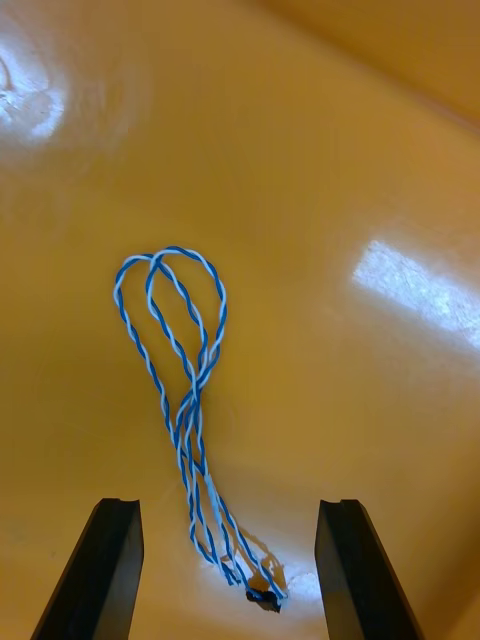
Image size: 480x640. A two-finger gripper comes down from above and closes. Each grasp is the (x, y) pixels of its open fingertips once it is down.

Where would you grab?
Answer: [[129, 340], [209, 316]]

